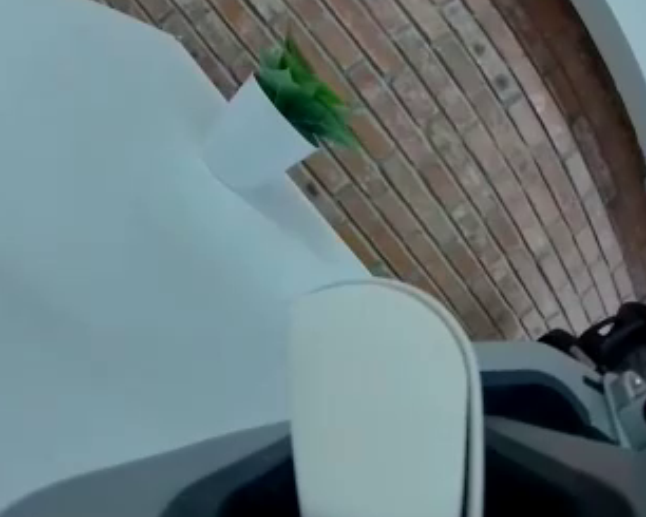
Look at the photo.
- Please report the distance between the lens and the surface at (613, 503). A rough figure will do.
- Estimated at 3cm.
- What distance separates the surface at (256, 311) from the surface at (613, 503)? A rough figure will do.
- That's roughly 24cm.
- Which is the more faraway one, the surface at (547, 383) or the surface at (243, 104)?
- The surface at (243, 104), I'd say.
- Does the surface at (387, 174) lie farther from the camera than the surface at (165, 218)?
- yes
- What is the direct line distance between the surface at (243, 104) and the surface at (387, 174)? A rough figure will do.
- Approximately 42cm.
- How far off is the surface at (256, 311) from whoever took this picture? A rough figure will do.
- Close to 26cm.
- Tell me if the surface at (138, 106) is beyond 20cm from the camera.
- yes
